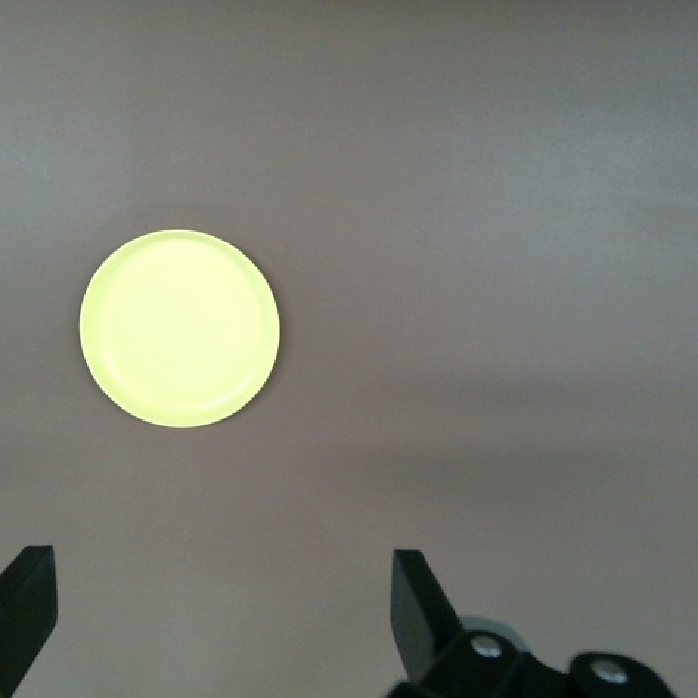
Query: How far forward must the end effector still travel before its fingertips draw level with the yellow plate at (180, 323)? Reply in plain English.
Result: 38.6 cm in the pointing direction.
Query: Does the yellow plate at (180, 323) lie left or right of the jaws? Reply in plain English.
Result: Pretty sure it's left.
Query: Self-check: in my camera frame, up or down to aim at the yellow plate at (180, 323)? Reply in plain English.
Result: Move the hand up.
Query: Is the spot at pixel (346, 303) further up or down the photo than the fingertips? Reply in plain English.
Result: In the photo, the spot at pixel (346, 303) appears further up.
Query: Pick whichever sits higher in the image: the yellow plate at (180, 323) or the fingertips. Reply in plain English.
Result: In the image, the yellow plate at (180, 323) appears higher than the fingertips.
